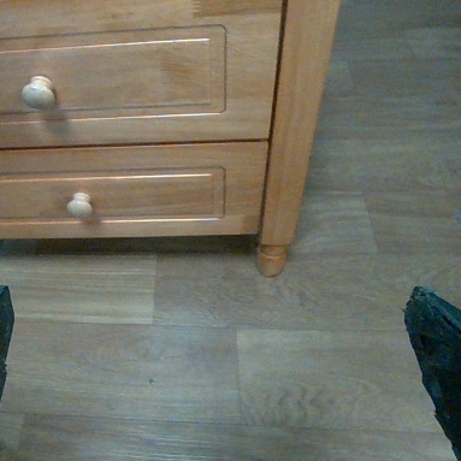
Compute the distance along the gripper's forward axis from the finger tips to the small round knob at (37,94). (Unit: centimetres) -> 28.4
How much lateral travel brings the tool tip in line with the drawer at (151,190)? (Unit: centimetres) Positive means left. -> +1.9
Where does the small round knob at (37,94) sit, left or right, with respect to the gripper? -> left
